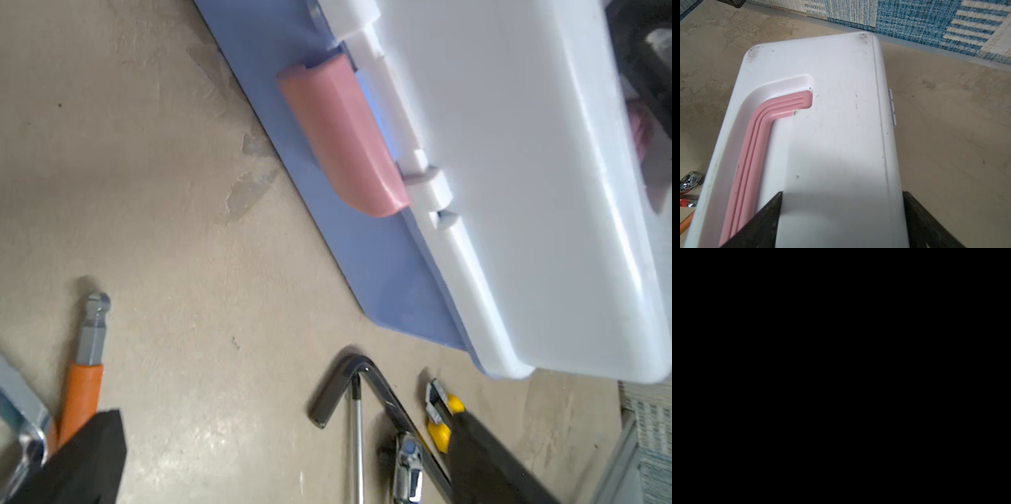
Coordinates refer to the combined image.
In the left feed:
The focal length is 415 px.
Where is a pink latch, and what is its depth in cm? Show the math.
Position in the image: (342, 136)
Edge pixels: (312, 68), (380, 217)
Apparent size = √((380 − 312)² + (217 − 68)²) = 164 px
Actual size ≈ 5.1 cm
Distance = focal length × actual size / apparent size = 415 × 5.1 / 164 = 12.9 cm
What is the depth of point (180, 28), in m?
0.17
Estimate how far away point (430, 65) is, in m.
0.12
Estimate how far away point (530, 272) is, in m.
0.14
